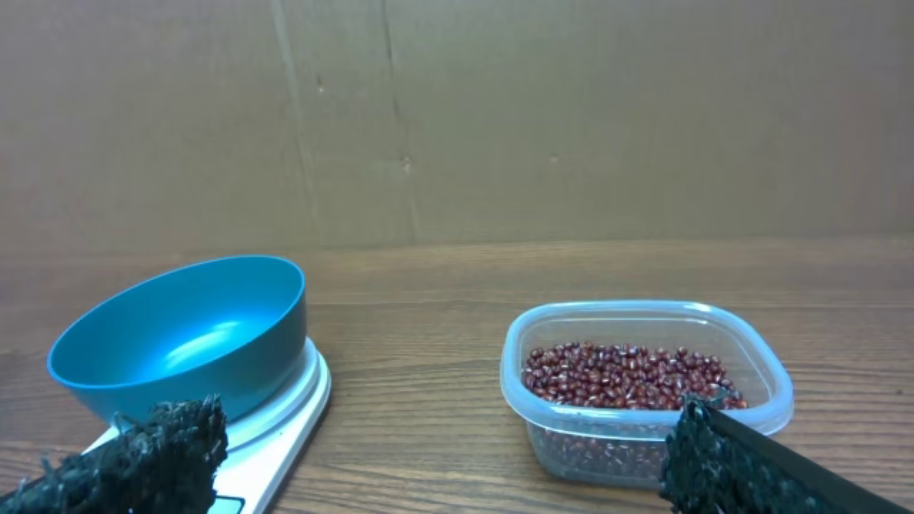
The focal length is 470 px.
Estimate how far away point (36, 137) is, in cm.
68.4
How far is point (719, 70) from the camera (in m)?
0.509
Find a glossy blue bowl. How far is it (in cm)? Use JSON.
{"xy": [194, 336], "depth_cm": 39.5}
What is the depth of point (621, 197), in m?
0.584
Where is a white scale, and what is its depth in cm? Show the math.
Position in the image: (267, 434)
Edges: (243, 416), (299, 450)
Size in the image = sqrt((299 - 243)^2 + (450 - 416)^2) = 66 px
True size: about 4.4 cm
Distance = focal length * true size / size in the image = 470 * 4.4 / 66 = 31.3 cm
